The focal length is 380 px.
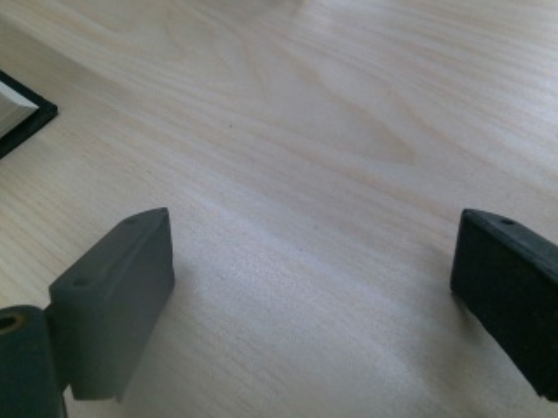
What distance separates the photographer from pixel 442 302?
0.336 feet

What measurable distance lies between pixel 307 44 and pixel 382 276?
9.8 centimetres

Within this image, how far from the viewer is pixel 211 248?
0.360 ft

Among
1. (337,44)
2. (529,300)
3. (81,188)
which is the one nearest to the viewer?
(529,300)

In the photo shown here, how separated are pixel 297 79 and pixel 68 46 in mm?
93

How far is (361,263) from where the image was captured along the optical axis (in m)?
0.108

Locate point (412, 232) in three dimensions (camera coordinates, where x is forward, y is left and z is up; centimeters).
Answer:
(11.2, -4.0, -0.7)

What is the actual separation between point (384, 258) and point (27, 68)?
14.9 cm

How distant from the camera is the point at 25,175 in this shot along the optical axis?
0.121 meters

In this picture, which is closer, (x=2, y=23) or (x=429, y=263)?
(x=429, y=263)

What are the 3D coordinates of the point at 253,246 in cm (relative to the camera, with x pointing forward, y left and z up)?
(11.0, 0.7, -1.1)

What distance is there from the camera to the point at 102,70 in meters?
0.145

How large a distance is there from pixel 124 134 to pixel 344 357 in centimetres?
10.0

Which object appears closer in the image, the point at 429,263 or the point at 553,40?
the point at 429,263

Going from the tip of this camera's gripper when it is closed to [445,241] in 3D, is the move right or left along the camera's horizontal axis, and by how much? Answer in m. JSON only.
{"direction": "right", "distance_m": 0.040}

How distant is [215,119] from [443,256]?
8.7 cm

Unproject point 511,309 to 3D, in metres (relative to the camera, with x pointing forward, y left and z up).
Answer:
(0.074, -0.046, -0.020)

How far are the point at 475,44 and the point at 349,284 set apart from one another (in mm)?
117

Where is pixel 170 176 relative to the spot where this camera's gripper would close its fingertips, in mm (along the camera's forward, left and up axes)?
(9, 44, 19)

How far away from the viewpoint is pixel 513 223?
81 mm

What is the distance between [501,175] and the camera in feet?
0.402

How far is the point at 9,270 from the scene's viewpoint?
0.106 metres

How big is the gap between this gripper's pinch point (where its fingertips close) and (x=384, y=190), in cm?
2.9

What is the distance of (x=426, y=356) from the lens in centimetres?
9.6

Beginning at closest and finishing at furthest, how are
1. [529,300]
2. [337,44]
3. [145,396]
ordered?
[529,300] → [145,396] → [337,44]

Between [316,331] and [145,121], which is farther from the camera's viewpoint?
[145,121]

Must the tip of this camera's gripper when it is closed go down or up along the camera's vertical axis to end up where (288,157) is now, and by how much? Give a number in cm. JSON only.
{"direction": "up", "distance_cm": 2.5}
